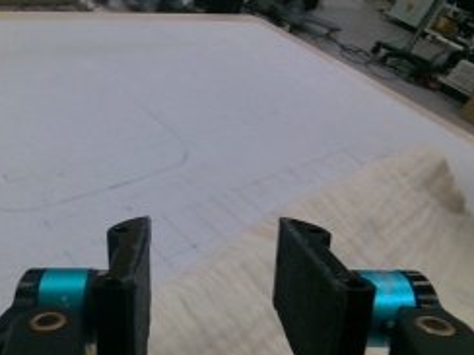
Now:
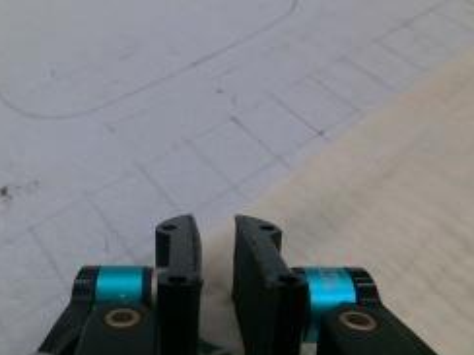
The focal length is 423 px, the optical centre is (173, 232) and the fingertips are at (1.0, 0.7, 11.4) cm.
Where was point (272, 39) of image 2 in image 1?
[168, 178]
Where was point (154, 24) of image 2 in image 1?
[86, 153]
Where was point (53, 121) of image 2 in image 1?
[3, 212]
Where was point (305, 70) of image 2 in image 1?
[188, 203]
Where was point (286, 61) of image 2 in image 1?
[176, 194]
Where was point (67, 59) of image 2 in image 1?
[17, 168]
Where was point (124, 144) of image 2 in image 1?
[56, 236]
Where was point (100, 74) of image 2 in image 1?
[42, 183]
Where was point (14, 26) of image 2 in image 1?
out of view
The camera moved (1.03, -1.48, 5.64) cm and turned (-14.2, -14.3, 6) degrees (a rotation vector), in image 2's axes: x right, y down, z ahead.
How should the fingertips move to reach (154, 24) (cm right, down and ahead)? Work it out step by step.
Same point in image 1: (86, 153)
Lens distortion: small
With the camera's turn undone = (86, 153) rotated by (14.2, 14.3, -6) degrees = (177, 45)
Disparity in x = 177 − 154 = 23 px
Pixels from centre = 177 − 173 = 4 px
Depth = (focal length × move right − pixels from centre × move ahead) ÷ disparity = (423 × 1.03 − 4 × 5.64) ÷ 23 = (435.69 − 22.56) ÷ 23 = 413.13 ÷ 23 = 18.0 cm
Right of the camera = (x − centre x) × depth ÷ focal length = (154 − 173) × 18.0 ÷ 423 = -0.8 cm
Down from the camera = (y − centre y) × depth ÷ focal length = (24 − 232) × 18.0 ÷ 423 = -8.9 cm
From the fingertips = (right, down, depth) − fingertips = (-0.8, -8.9, 18.0) − (1.0, 0.7, 11.4) = (-1.8, -9.6, 6.6) cm
Between the fingers? no
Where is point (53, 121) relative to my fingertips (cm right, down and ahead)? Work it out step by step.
Same point in image 1: (3, 212)
Lens distortion: small
With the camera's turn undone = (3, 212) rotated by (14.2, 14.3, -6) degrees = (106, 120)
Disparity in x = 106 − 53 = 53 px
Pixels from centre = 106 − 173 = -67 px
Depth = (focal length × move right − pixels from centre × move ahead) ÷ disparity = (423 × 1.03 − (-67) × 5.64) ÷ 53 = (435.69 − (-377.88)) ÷ 53 = 813.57 ÷ 53 = 15.4 cm
Right of the camera = (x − centre x) × depth ÷ focal length = (53 − 173) × 15.4 ÷ 423 = -4.4 cm
Down from the camera = (y − centre y) × depth ÷ focal length = (121 − 232) × 15.4 ÷ 423 = -4.0 cm
From the fingertips = (right, down, depth) − fingertips = (-4.4, -4.0, 15.4) − (1.0, 0.7, 11.4) = (-5.4, -4.7, 4.0) cm
Between the fingers? no
